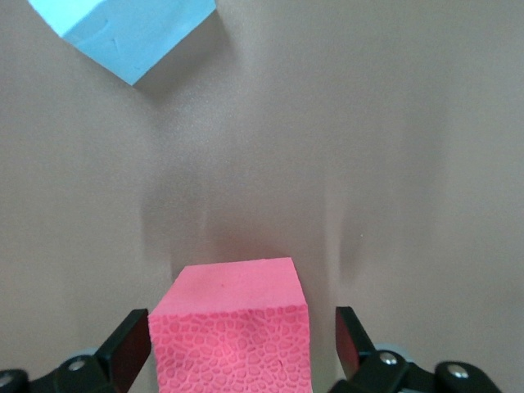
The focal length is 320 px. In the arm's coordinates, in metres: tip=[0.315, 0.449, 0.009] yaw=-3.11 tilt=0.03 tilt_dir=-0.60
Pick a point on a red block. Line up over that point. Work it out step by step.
Red block: pixel (233, 332)
Spot straight below the gripper: (243, 313)
Error right in the picture ≈ 0.002 m
Error up in the picture ≈ 0.016 m, ignoring height (the point only appears below the landing spot because of the viewpoint)
Picture right, in the arm's axes = (cos(yaw), sin(yaw)) = (cos(-3.11), sin(-3.11)) = (-1.000, -0.032)
Picture up, in the arm's axes = (-sin(yaw), cos(yaw)) = (0.032, -1.000)
Move = error right × picture right + error up × picture up = 0.002 × (-1.000, -0.032) + 0.016 × (0.032, -1.000) = (-0.001, -0.016) m
Goal = tip + move = (0.315, 0.449) + (-0.001, -0.016) = (0.314, 0.433) m
Distance to move = √((-0.001)² + (-0.016)²) = 0.016 m
Lined up before the move (within 0.02 m)? 0.016 < 0.02, so yes
